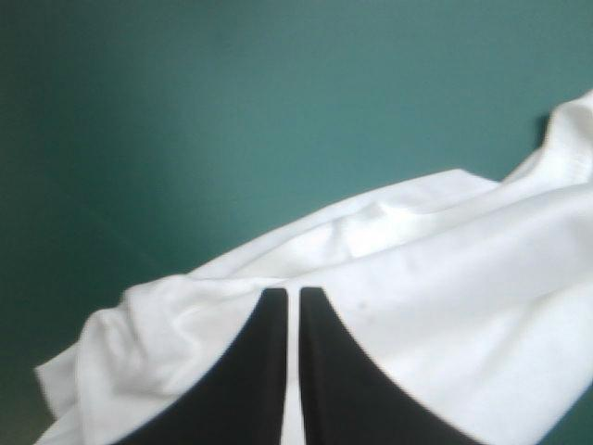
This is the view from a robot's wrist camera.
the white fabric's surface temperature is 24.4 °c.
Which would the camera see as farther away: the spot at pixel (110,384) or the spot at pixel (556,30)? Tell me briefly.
The more distant is the spot at pixel (556,30).
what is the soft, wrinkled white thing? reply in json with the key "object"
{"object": "cloth"}
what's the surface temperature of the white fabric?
24.4 °c
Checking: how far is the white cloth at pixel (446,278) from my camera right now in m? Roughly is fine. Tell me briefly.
It's roughly 0.22 m from the lens.
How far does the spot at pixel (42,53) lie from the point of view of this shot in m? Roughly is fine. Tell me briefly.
Its depth is about 0.23 m.
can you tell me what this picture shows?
a crumpled white cloth lies on a dark green surface, with the dark tips of a gripper poking in at the bottom.
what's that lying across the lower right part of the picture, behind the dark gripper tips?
a crumpled white cloth
